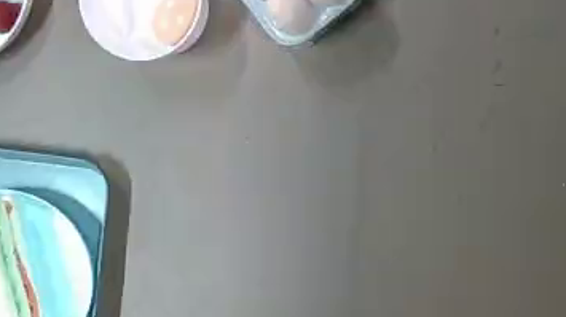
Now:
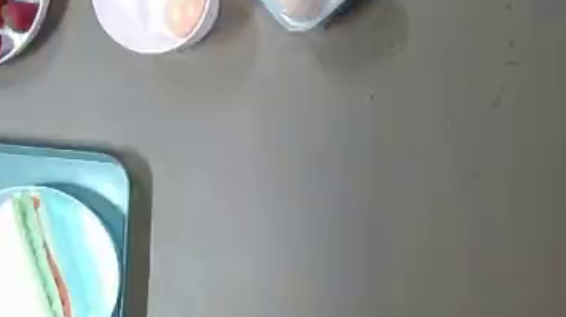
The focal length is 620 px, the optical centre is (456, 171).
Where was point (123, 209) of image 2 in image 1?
[99, 215]
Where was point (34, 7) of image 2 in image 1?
[16, 7]
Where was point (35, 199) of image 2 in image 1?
[8, 204]
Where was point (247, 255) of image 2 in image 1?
[226, 267]
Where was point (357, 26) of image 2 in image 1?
[348, 41]
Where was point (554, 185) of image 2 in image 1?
[535, 206]
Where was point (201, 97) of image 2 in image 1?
[186, 106]
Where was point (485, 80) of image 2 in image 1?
[471, 101]
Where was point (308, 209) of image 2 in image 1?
[290, 222]
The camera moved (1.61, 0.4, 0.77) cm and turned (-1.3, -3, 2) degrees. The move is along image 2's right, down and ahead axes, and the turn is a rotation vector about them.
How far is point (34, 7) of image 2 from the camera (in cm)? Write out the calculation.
Same point in image 1: (16, 7)
Lens distortion: small
Corrected for the turn = (16, 7) rotated by (1.3, 3, -2) degrees = (55, 12)
Shift in x = 55 − 34 = 21 px
Pixels from centre = 55 − 456 = -401 px
Depth = (focal length × move right − pixels from centre × move ahead) ÷ shift = (620 × 1.61 − (-401) × 0.77) ÷ 21 = (998.2 − (-308.77)) ÷ 21 = 1306.97 ÷ 21 = 62.2 cm
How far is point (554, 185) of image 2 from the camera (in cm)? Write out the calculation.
Same point in image 1: (535, 206)
Lens distortion: small
Corrected for the turn = (535, 206) rotated by (1.3, 3, -2) degrees = (569, 189)
Shift in x = 569 − 554 = 15 px
Pixels from centre = 569 − 456 = 113 px
Depth = (focal length × move right − pixels from centre × move ahead) ÷ shift = (620 × 1.61 − 113 × 0.77) ÷ 15 = (998.2 − 87.01) ÷ 15 = 911.19 ÷ 15 = 60.7 cm
